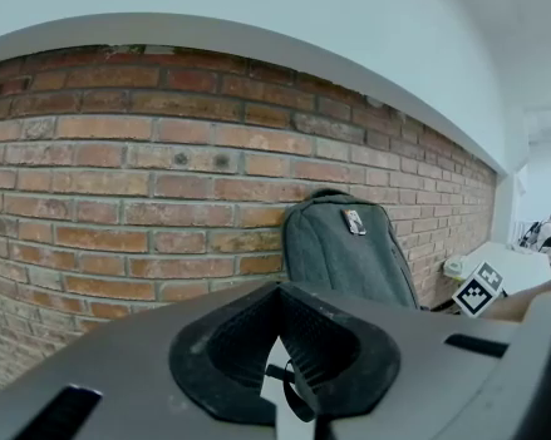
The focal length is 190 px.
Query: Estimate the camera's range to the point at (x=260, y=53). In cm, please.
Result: 28.7
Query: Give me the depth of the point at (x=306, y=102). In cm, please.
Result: 41.3
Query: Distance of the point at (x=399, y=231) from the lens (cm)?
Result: 62.7
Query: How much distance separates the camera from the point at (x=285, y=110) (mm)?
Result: 400
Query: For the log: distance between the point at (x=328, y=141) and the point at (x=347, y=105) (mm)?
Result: 132
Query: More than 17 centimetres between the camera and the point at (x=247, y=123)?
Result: yes
